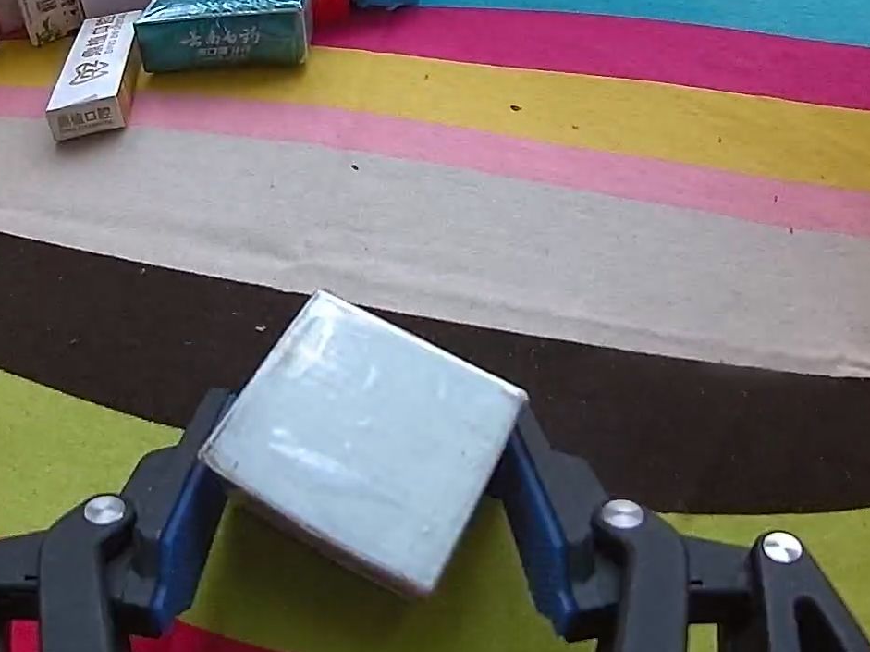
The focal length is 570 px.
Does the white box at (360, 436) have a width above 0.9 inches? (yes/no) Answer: Yes.
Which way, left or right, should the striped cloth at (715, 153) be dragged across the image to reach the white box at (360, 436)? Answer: left
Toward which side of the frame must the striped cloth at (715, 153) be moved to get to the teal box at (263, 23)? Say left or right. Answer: left
